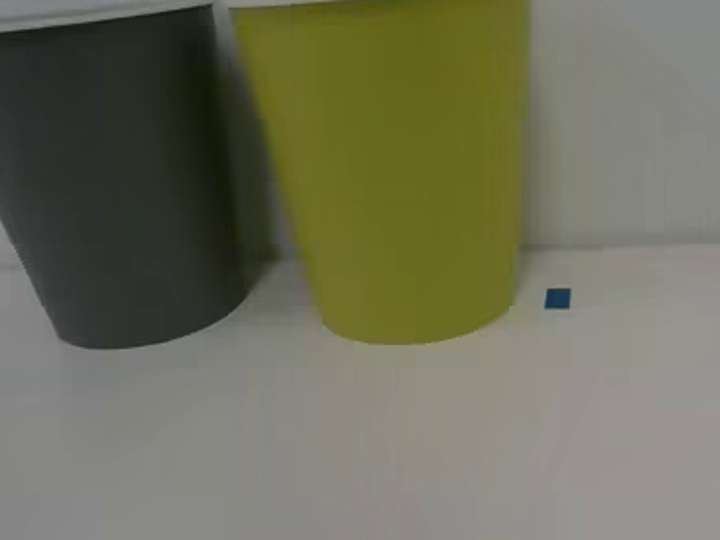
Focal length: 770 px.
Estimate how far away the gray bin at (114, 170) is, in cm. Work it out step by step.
Actual size ≈ 23.4 cm
Edges: (85, 13), (127, 346)
Apparent size = sqrt((127 - 85)^2 + (346 - 13)^2) = 336 px
Depth = focal length * actual size / apparent size = 770 * 23.4 / 336 = 53.6 cm
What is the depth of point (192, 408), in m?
0.496
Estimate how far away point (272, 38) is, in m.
0.441
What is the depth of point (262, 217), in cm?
70.2
